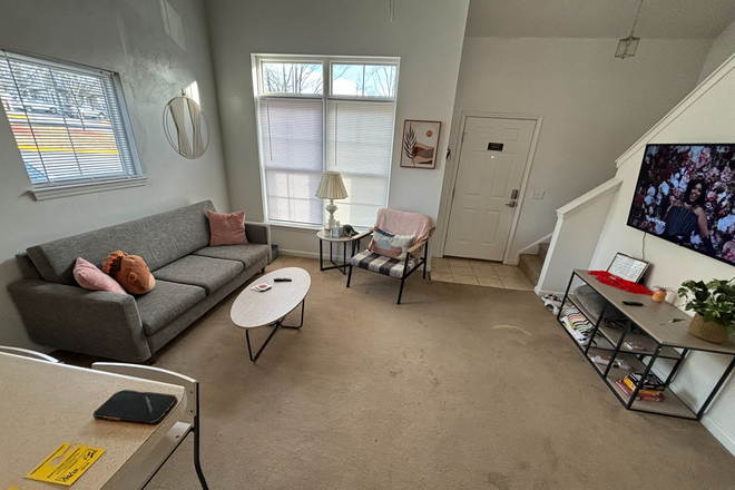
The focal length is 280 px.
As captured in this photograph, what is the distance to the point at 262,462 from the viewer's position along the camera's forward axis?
142 centimetres

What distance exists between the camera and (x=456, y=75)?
113 inches

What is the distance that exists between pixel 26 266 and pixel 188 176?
1.57m

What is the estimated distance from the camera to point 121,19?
2291mm

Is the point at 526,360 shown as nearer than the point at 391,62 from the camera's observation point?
Yes

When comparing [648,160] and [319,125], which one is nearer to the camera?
[648,160]

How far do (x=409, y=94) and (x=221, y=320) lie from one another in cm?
296

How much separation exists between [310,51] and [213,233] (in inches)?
89.1

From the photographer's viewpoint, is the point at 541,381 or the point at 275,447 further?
the point at 541,381

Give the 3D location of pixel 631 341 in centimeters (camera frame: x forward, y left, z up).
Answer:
(208, -198, -72)

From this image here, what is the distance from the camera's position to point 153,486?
1.31m

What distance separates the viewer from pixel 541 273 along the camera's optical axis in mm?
3219

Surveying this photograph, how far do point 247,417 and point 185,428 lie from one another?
2.07 ft

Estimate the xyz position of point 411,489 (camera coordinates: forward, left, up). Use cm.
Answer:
(134, -21, -118)

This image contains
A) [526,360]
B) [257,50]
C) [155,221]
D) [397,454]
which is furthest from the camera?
[257,50]

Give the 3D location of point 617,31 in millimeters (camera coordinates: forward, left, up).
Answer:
(2998, -2689, 2294)

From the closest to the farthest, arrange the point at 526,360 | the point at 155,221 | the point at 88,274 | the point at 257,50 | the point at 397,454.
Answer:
the point at 397,454 < the point at 88,274 < the point at 526,360 < the point at 155,221 < the point at 257,50

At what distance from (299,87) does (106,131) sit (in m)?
1.91

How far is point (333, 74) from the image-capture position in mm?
3182

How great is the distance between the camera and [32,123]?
186cm

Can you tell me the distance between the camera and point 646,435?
5.48 ft

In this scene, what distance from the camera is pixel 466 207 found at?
13.0ft

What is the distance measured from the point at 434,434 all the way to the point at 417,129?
9.31ft
